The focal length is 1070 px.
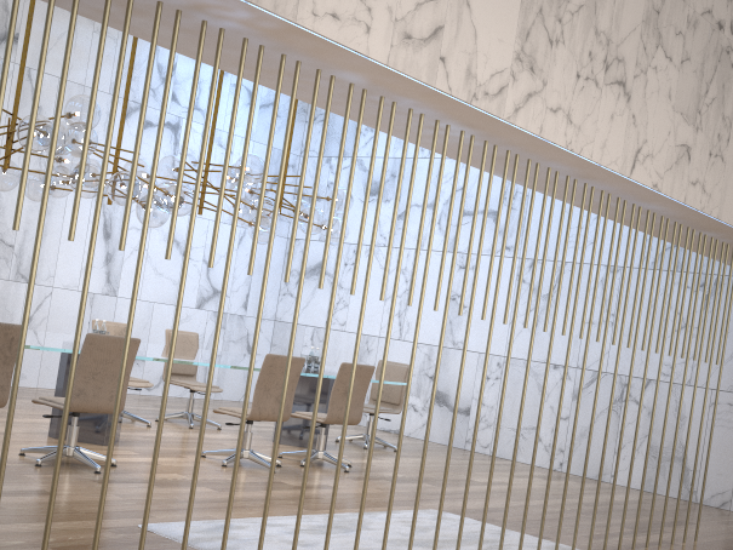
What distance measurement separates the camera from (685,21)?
23.8 feet

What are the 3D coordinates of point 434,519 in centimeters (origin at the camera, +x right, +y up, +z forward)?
(49, -178, 784)

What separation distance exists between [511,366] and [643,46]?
711 cm

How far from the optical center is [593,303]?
721 centimetres

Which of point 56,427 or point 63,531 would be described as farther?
point 56,427

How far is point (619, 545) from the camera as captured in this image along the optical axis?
7.87 metres

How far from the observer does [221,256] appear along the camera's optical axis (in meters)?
15.1

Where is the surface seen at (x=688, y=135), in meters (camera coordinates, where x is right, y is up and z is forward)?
(2.18, 0.95, 7.47)

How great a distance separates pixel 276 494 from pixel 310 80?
143 inches

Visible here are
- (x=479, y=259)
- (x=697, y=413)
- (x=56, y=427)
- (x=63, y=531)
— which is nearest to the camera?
(x=63, y=531)

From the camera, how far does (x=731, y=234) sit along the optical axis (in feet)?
28.6

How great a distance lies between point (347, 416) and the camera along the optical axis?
17.4ft

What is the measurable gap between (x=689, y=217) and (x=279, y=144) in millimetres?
8652

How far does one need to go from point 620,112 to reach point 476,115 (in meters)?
1.41

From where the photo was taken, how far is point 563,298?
1316 centimetres

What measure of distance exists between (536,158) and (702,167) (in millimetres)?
1693

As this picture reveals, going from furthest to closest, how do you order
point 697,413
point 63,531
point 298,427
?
point 697,413
point 298,427
point 63,531

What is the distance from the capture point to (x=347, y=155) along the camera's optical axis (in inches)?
615

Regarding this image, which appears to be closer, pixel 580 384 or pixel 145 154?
pixel 580 384

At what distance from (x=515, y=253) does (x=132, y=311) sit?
112 inches

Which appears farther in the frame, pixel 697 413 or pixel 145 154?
pixel 145 154

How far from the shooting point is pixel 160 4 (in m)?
4.19

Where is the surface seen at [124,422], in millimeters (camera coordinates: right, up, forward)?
(-2484, -1510, 10860)
